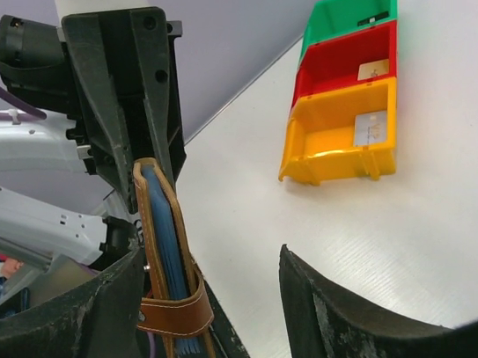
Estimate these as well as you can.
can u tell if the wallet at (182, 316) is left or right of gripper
Left, as far as I can tell.

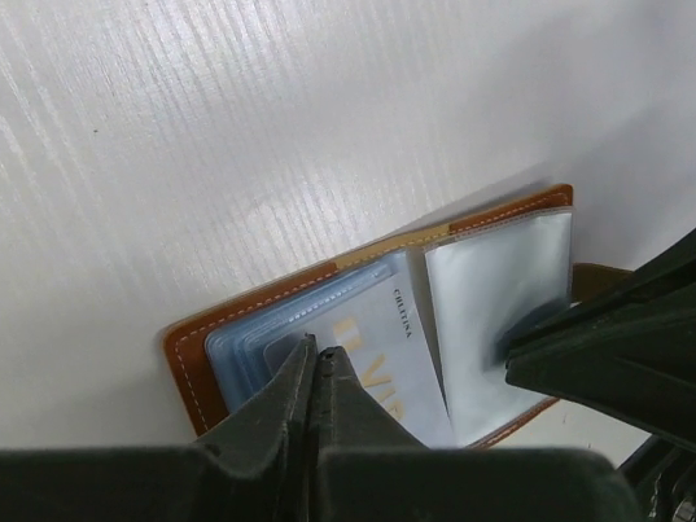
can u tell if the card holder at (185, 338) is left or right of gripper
Left, as far as I can tell.

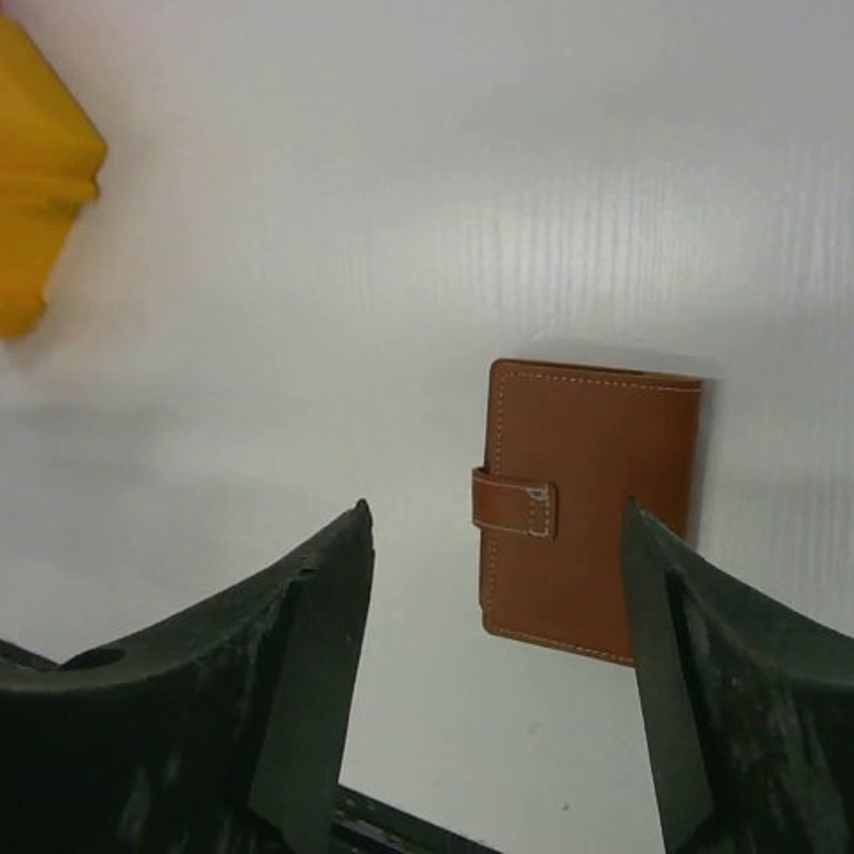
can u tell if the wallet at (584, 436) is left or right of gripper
Right, as far as I can tell.

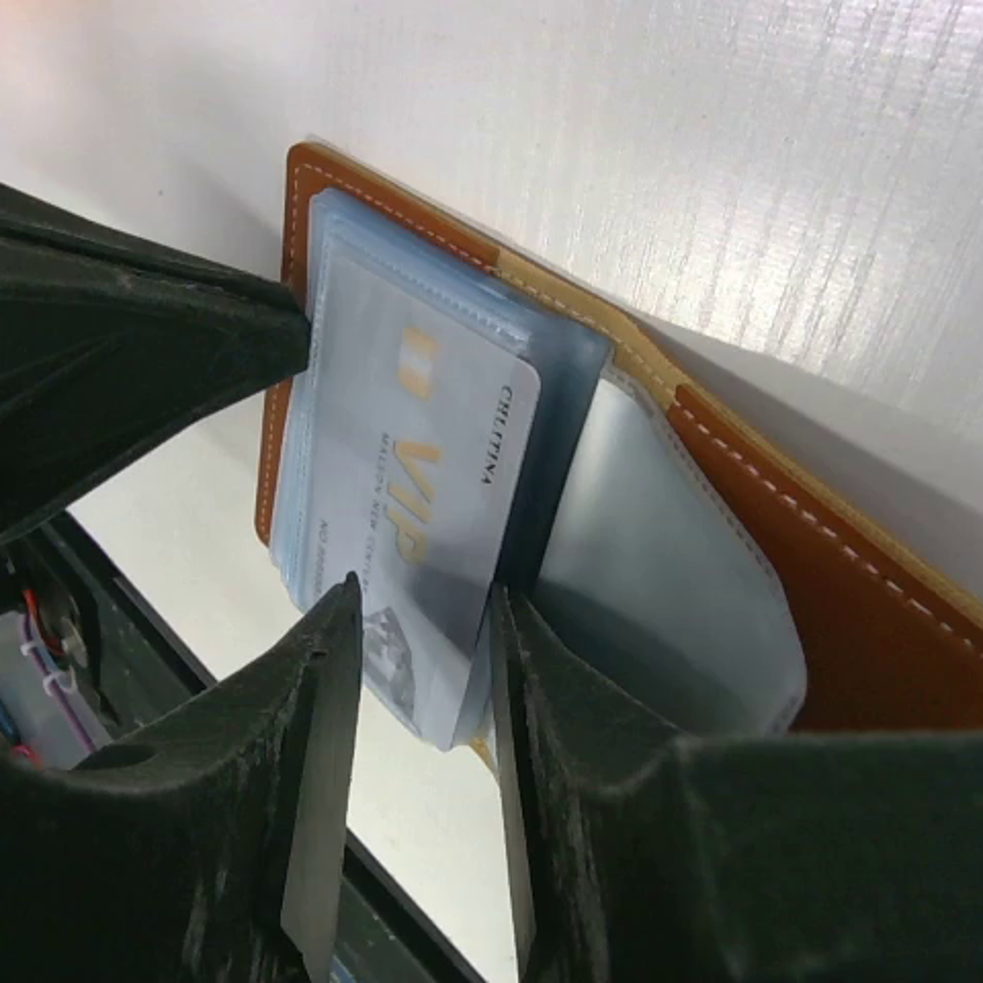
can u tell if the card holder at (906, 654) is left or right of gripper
Right, as far as I can tell.

